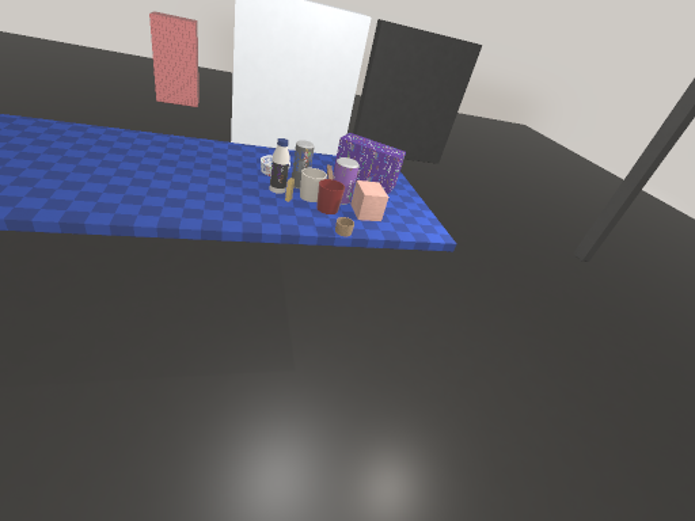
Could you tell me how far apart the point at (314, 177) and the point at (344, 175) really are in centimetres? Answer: 10.3
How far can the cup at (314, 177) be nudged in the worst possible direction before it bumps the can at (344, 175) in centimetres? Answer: 2.1
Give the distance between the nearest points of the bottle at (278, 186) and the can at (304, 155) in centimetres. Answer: 2.9
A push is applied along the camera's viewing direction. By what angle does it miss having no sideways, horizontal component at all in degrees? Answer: 55
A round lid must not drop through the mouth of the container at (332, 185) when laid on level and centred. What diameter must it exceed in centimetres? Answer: 6.8
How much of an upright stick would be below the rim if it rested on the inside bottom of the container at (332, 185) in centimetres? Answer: 7.0
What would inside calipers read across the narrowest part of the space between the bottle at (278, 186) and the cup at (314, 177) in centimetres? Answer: 3.9
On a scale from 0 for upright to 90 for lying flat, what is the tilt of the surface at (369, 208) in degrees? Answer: 0
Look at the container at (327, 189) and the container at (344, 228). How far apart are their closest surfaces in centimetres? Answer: 6.2
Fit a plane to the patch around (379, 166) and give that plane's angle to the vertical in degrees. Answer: 0
